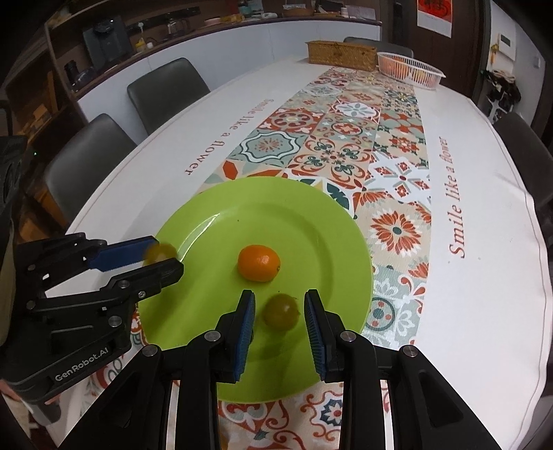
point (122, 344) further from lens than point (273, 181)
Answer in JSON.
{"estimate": false}
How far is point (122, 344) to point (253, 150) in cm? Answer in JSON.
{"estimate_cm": 30.0}
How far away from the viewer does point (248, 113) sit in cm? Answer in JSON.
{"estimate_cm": 38.4}
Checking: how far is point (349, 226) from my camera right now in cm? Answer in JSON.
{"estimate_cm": 18.7}
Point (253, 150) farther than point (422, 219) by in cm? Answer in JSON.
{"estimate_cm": 9.8}
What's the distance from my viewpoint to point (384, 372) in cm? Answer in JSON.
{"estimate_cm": 6.2}
